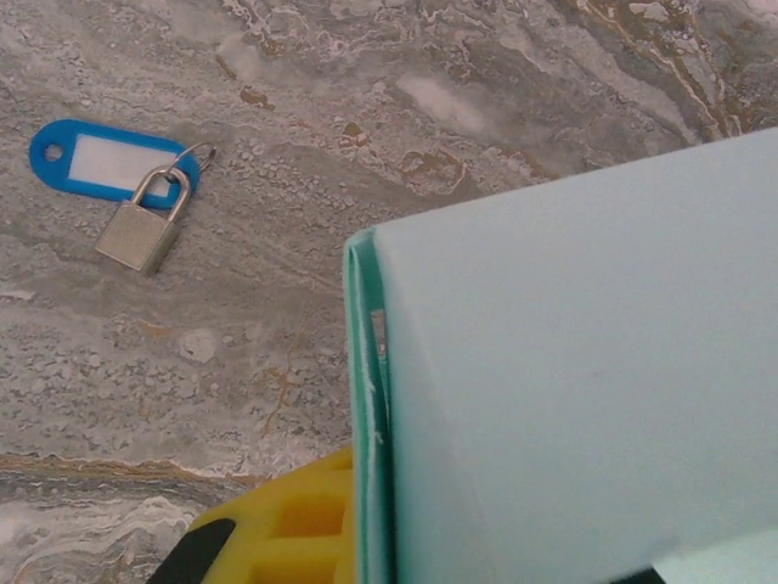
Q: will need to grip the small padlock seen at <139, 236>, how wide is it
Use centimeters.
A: 1.8 centimeters.
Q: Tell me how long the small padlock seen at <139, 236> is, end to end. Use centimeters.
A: 3.3 centimeters.
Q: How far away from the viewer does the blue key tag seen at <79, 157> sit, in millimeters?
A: 145 millimeters.
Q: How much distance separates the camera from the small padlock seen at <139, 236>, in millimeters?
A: 139 millimeters.
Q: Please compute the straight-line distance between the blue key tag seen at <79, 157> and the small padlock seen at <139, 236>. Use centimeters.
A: 3.4 centimeters.
